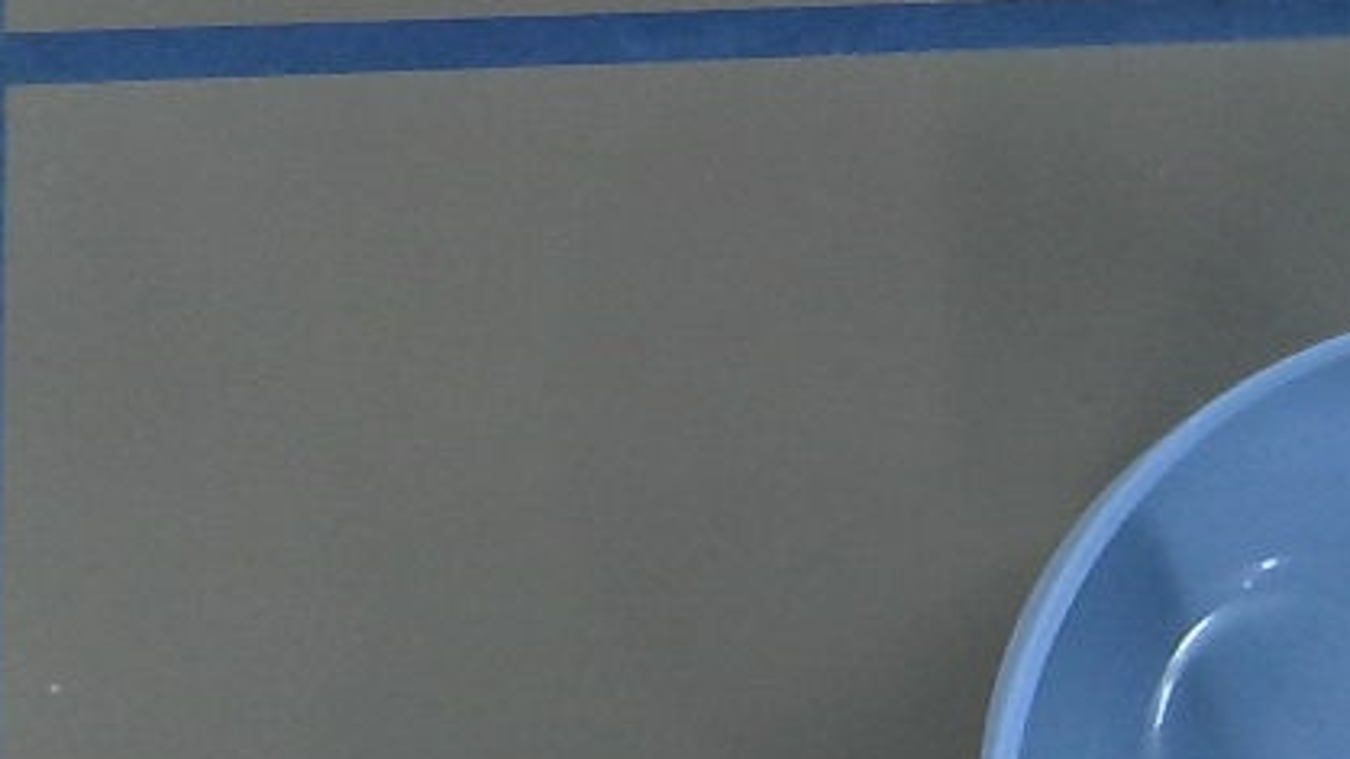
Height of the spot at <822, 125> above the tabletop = 0 millimeters
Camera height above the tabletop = 276 millimeters
